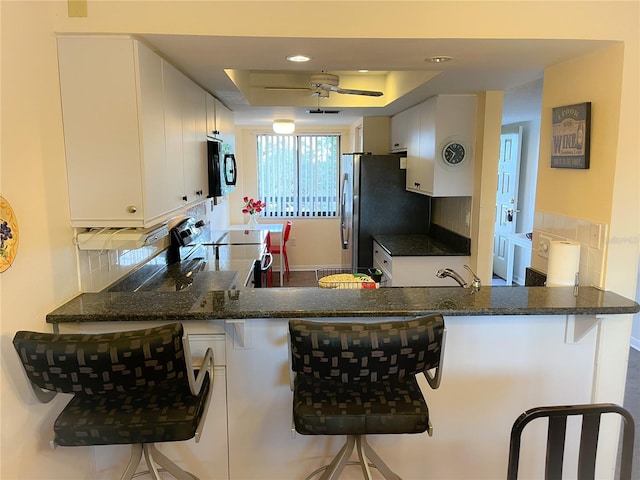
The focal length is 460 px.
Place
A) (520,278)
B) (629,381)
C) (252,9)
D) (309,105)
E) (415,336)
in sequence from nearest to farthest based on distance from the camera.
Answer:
(415,336) → (252,9) → (629,381) → (309,105) → (520,278)

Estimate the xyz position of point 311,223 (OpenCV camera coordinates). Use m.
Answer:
(-0.13, -0.24, 6.83)

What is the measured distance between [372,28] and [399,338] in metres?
1.20

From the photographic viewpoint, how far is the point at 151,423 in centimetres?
148

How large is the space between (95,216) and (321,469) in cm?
137

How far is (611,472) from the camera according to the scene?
212 cm

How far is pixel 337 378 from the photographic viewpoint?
4.66 ft

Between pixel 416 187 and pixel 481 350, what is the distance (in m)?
2.23

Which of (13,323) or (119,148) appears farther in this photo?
(119,148)

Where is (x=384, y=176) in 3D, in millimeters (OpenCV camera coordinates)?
(626, -616, 4492)

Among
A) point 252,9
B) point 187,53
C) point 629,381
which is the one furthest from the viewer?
point 629,381

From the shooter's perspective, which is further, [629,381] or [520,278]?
[520,278]

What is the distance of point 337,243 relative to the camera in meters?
6.88

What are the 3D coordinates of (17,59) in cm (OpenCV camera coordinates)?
(-100, -60, 153)

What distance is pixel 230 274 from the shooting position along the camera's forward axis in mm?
3119

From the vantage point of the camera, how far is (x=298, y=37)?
1.80m

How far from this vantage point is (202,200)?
3.17 meters

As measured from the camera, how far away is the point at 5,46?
1.47 metres

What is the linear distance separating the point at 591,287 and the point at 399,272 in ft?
5.92

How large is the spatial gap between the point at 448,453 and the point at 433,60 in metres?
1.80

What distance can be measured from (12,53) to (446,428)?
2.18m

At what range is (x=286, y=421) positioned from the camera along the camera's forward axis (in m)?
2.00

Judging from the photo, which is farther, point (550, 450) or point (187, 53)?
point (187, 53)
